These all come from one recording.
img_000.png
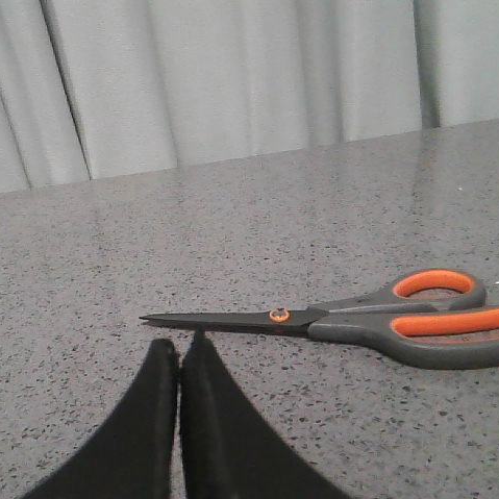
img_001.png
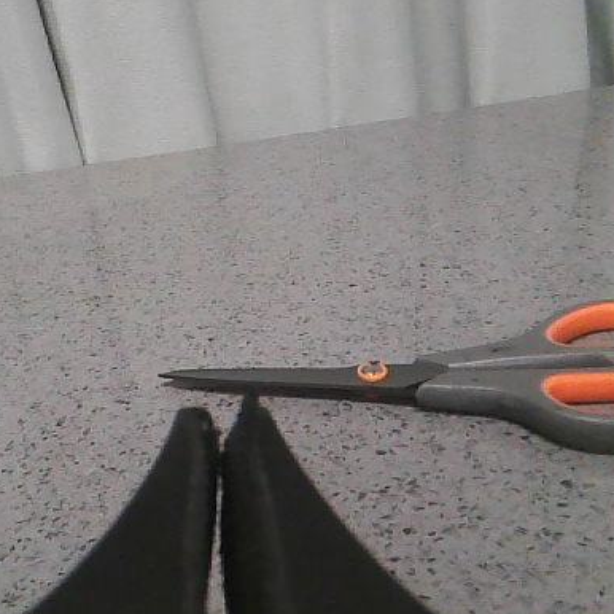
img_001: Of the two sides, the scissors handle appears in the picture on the right.
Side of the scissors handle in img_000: right.
